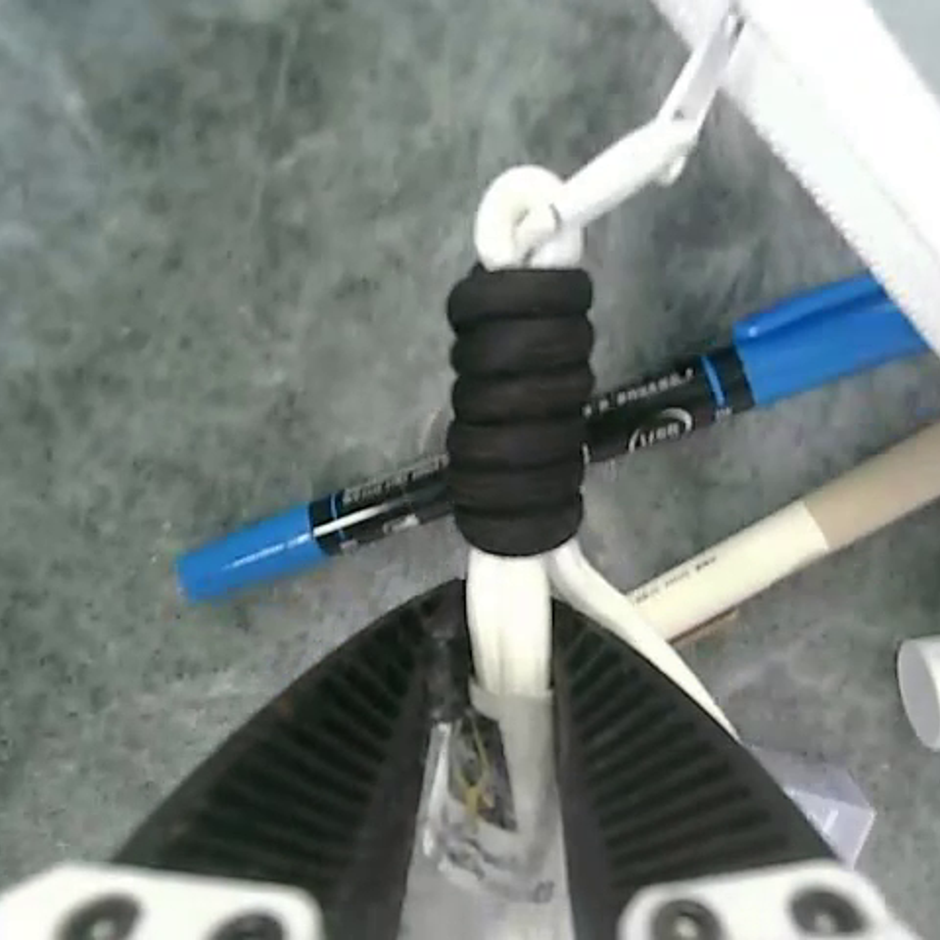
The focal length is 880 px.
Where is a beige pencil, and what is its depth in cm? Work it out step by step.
Pixel: (835, 517)
Edge pixels: (806, 496), (835, 549)
Size in the image = √((835 − 806)² + (549 − 496)²) = 60 px
Physical size ≈ 1.1 cm
Distance = focal length × physical size ÷ size in the image = 880 × 1.1 ÷ 60 = 16.1 cm
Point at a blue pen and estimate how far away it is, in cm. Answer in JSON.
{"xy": [380, 506], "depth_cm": 14.9}
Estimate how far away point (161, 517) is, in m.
0.156
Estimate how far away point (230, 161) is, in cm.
13.8
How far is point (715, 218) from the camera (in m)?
0.143
